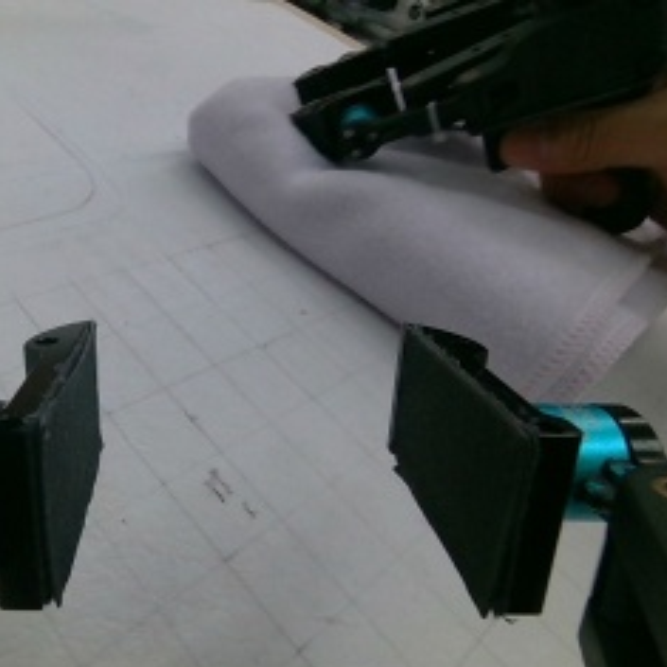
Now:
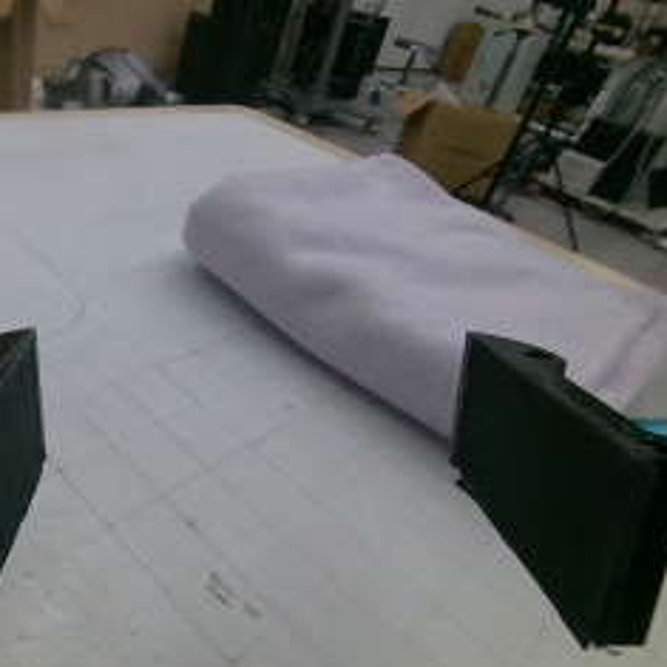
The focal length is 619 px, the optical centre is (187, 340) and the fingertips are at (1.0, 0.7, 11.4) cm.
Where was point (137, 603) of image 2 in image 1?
[132, 492]
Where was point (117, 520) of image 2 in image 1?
[117, 408]
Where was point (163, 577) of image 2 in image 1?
[160, 469]
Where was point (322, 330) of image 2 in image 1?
[326, 250]
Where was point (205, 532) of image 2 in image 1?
[207, 428]
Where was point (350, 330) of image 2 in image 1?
[355, 250]
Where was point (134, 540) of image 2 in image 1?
[133, 430]
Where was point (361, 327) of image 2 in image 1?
[366, 248]
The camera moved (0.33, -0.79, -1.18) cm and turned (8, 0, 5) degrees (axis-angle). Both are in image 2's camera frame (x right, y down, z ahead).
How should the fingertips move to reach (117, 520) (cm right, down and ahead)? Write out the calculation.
Same point in image 1: (117, 408)
Lens distortion: small
Corrected for the turn = (117, 408) rotated by (-8, 0, -5) degrees = (125, 503)
Parallax in y = 503 − 520 = -17 px
Pixels from centre = 503 − 340 = 163 px
Depth = (focal length × move down − pixels from centre × move ahead) / parallax = (619 × (-0.79) − 163 × (-1.18)) / (-17) = (-489.01 − (-192.34)) / (-17) = -296.67 / (-17) = 17.5 cm
Right of the camera = (x − centre x) × depth / focal length = (117 − 187) × 17.5 / 619 = -2.0 cm
Down from the camera = (y − centre y) × depth / focal length = (520 − 340) × 17.5 / 619 = 5.1 cm
Offset = (right, down, depth) − fingertips = (-2.0, 5.1, 17.5) − (1.0, 0.7, 11.4) = (-3.0, 4.4, 6.1) cm
Between the fingers? no
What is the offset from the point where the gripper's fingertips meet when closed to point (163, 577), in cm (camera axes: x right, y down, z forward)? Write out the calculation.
Same point in image 1: (160, 469)
Lens distortion: small, but the point shifts too little to triangulate reliably
Depth by eye ≈ 15.9 cm
Right of the camera = (x − centre x) × depth / focal length = (163 − 187) × 15.9 / 619 = -0.6 cm
Down from the camera = (y − centre y) × depth / focal length = (577 − 340) × 15.9 / 619 = 6.1 cm
Offset = (right, down, depth) − fingertips = (-0.6, 6.1, 15.9) − (1.0, 0.7, 11.4) = (-1.6, 5.4, 4.5) cm
Between the fingers? no
